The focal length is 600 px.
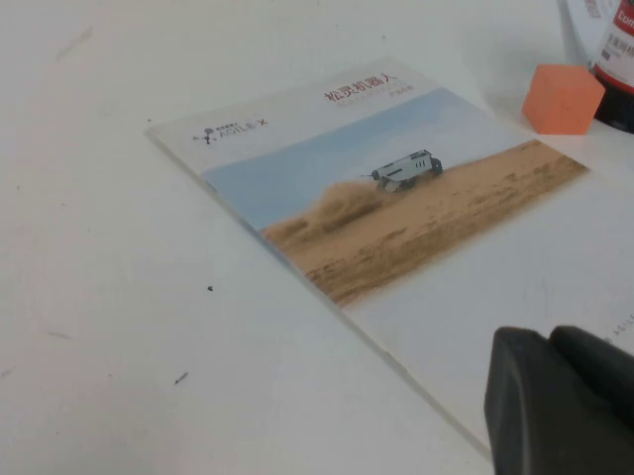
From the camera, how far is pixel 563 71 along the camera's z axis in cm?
43.9

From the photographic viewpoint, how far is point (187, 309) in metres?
0.29

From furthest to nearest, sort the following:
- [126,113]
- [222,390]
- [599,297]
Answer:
[126,113]
[599,297]
[222,390]

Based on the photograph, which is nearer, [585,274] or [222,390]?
[222,390]

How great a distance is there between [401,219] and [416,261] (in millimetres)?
38

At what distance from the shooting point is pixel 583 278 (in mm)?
321

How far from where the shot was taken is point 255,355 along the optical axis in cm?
26.8

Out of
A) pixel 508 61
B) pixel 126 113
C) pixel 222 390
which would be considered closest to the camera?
pixel 222 390

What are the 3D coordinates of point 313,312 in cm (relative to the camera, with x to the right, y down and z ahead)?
(0.1, 3.2, 29.1)

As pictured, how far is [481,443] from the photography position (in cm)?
24.2

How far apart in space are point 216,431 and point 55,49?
38.0 centimetres

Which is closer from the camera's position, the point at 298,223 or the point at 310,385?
the point at 310,385

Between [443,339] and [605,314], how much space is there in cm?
8.8

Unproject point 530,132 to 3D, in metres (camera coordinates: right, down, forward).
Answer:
(0.161, -0.084, 0.444)

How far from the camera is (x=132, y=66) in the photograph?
18.73 inches

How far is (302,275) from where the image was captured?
309 millimetres

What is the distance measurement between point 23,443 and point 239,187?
0.615 feet

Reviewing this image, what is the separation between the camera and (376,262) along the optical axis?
0.32m

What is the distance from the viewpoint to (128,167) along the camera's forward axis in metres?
0.37

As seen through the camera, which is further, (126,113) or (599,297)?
(126,113)

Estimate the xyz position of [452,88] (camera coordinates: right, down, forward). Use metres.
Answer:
(0.115, -0.128, 0.489)

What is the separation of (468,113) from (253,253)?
0.23 metres

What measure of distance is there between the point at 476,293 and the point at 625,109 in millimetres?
236
